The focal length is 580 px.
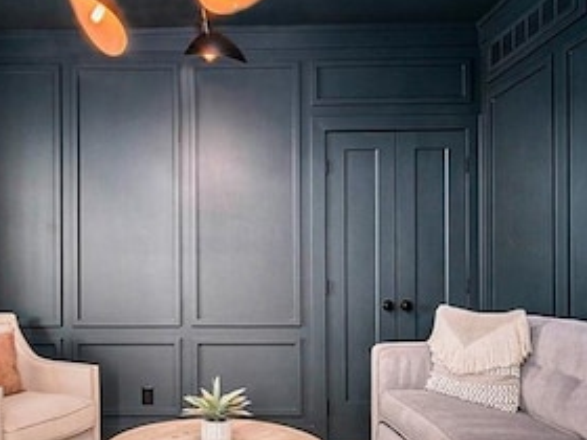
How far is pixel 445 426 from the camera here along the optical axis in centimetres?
252

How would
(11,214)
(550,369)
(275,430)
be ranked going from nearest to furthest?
(275,430) → (550,369) → (11,214)

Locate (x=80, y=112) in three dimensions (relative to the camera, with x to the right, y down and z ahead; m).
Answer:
(-1.45, -0.73, 3.79)

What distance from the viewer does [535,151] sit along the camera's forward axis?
3.68m

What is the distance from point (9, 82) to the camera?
3.72m

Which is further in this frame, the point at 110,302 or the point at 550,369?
the point at 110,302

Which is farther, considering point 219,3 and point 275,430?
point 275,430

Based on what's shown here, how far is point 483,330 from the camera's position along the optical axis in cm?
316

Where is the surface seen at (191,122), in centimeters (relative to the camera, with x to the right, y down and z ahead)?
(-71, -65, 392)

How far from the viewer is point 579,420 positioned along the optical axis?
2.53 meters

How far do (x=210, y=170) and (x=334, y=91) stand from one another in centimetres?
98

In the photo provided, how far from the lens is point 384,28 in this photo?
4185mm

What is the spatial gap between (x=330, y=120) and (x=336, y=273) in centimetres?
102

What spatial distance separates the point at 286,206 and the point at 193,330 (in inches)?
40.8

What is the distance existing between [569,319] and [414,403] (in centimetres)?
91

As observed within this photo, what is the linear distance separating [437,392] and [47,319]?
2429mm

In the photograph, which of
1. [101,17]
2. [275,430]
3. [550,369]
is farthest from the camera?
[550,369]

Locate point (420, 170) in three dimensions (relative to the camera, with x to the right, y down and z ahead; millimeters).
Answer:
(785, -306, 4165)

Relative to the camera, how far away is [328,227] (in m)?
4.02

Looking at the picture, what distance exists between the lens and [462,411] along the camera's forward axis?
9.03 ft

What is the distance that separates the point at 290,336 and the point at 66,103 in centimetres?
218

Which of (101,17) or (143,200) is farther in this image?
(143,200)

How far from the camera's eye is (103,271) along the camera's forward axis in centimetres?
373
